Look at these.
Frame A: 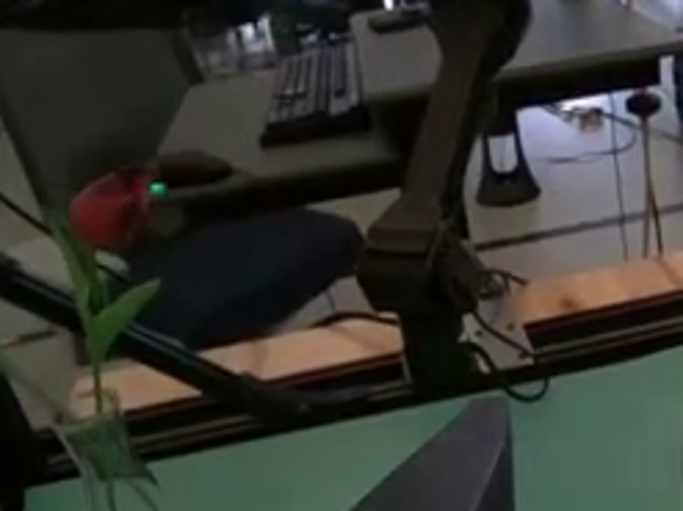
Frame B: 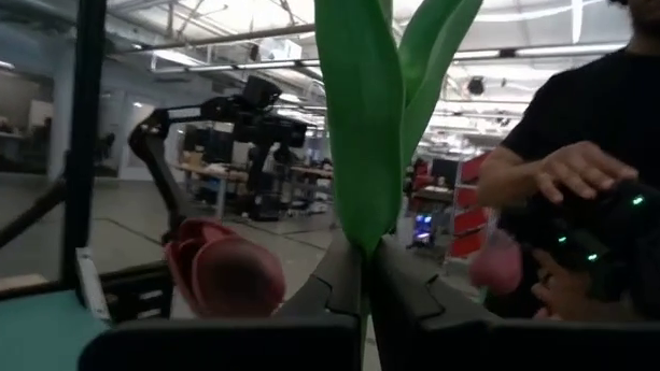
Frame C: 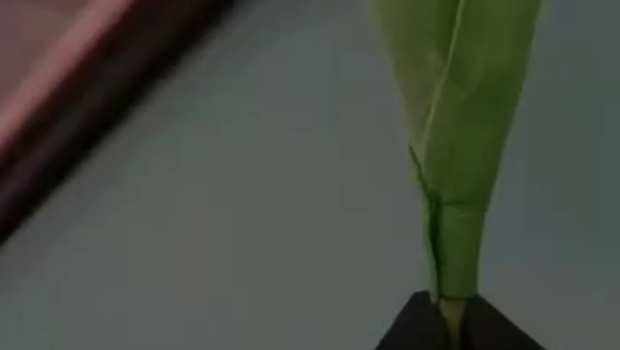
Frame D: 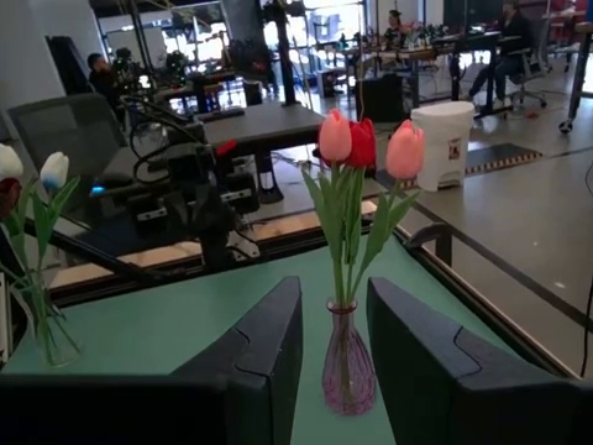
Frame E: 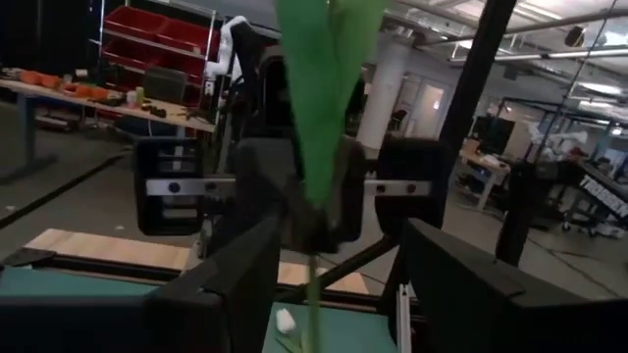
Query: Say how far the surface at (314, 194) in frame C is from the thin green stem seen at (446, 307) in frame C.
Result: Approximately 0.10 m.
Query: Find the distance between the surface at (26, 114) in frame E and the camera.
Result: It's 2.65 m away.
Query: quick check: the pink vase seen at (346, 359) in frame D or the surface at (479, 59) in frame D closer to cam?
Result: It looks like the pink vase seen at (346, 359) in frame D is nearer.
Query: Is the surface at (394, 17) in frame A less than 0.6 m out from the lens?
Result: no
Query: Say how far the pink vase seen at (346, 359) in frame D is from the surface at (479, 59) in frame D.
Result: About 4.85 m.
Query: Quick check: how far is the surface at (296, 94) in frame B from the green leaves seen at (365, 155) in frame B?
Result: I get 5.59 m.
